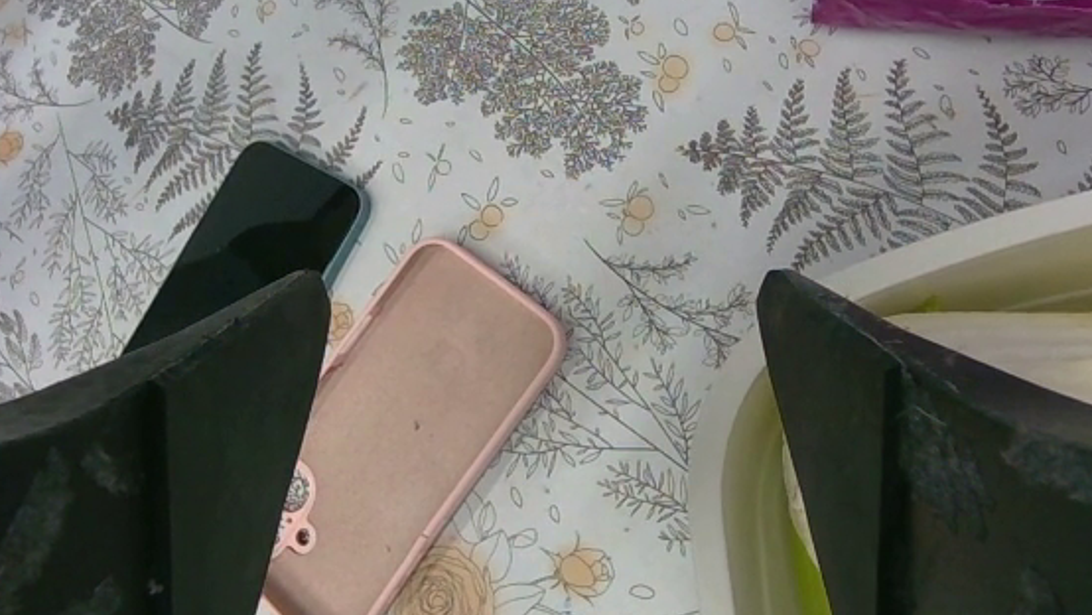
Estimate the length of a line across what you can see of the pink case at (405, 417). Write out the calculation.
Physical size ≈ 15.2 cm
Opposite edges: (272, 606), (503, 279)
Size in pixels = sqrt((503 - 272)^2 + (606 - 279)^2) = 400 px
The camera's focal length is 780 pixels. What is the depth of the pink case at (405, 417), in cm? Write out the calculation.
Distance = focal length * physical size / size in pixels = 780 * 15.2 / 400 = 29.6 cm
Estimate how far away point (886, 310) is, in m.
0.208
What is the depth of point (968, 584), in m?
0.076
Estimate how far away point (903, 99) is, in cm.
28.7
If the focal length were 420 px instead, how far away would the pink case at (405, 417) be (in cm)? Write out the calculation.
Distance = focal length * physical size / size in pixels = 420 * 15.2 / 400 = 16.0 cm
